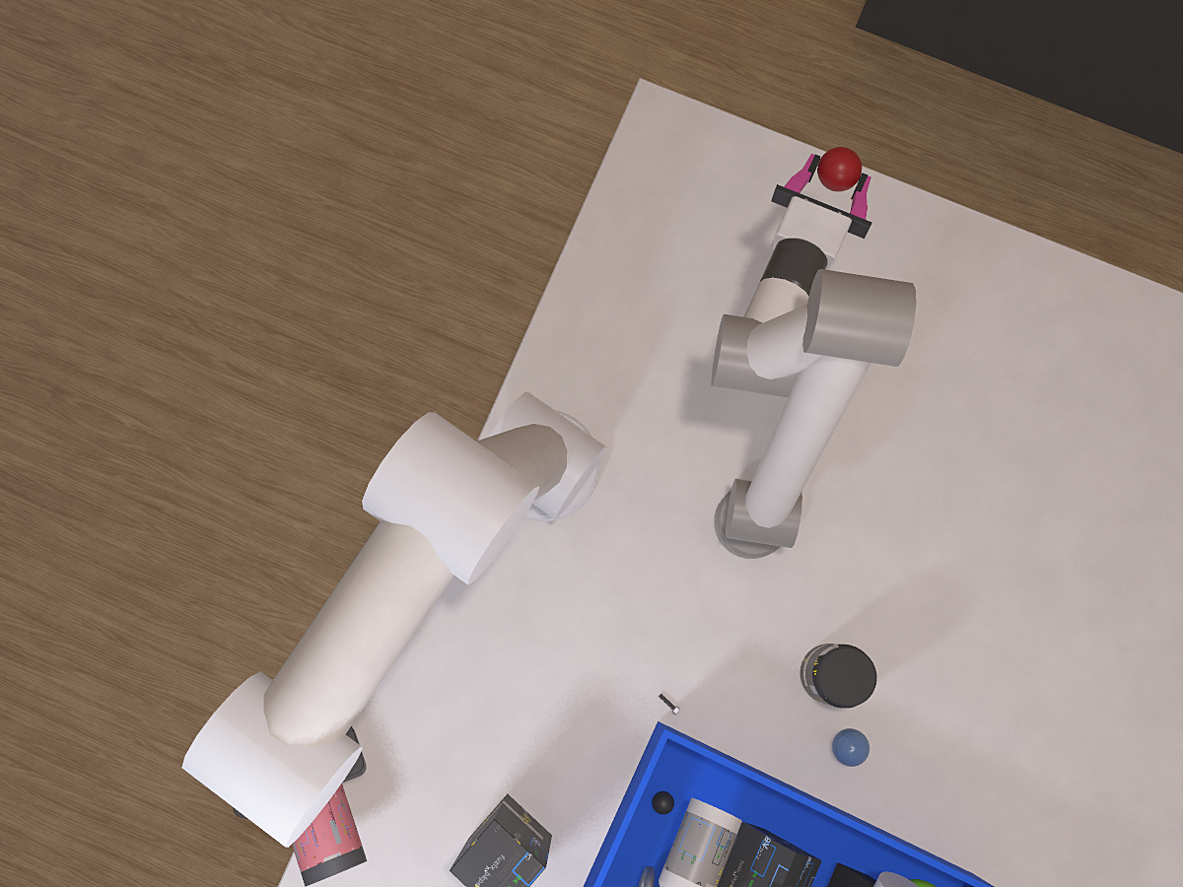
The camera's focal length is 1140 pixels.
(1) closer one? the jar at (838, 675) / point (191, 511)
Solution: The jar at (838, 675)
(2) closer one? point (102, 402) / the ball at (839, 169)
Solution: The ball at (839, 169)
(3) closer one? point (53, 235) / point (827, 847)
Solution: Point (827, 847)
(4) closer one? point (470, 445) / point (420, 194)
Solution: Point (470, 445)
